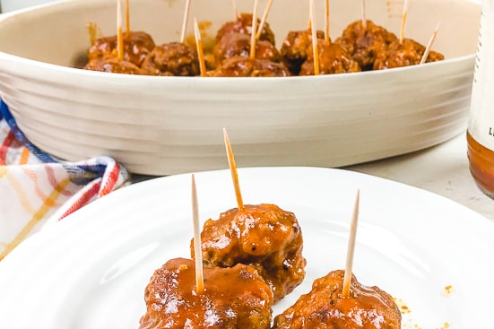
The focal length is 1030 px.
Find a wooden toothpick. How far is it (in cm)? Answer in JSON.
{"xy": [196, 238], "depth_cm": 32.1}
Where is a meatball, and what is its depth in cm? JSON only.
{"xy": [199, 324], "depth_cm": 32.2}
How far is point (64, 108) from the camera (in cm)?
44.1
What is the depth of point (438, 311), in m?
0.367
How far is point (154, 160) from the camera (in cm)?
45.6
